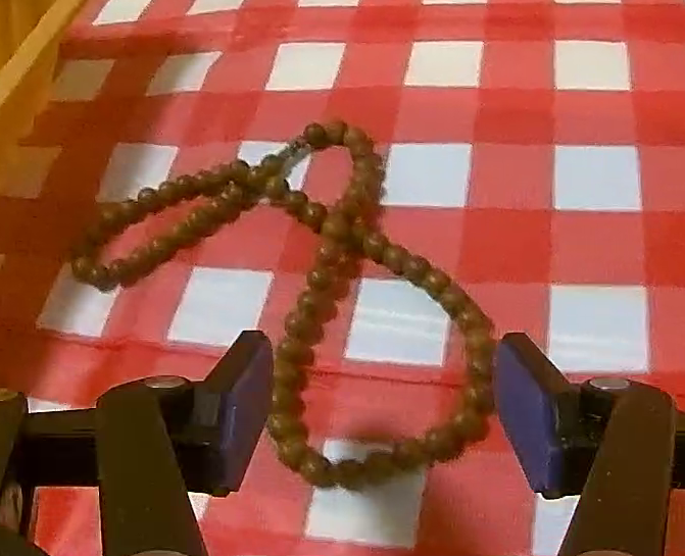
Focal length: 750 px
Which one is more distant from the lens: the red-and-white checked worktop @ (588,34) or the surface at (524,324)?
the red-and-white checked worktop @ (588,34)
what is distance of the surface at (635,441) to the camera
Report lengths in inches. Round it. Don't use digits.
three inches
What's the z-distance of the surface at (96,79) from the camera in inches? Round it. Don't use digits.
thirteen inches
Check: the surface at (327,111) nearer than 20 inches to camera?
yes
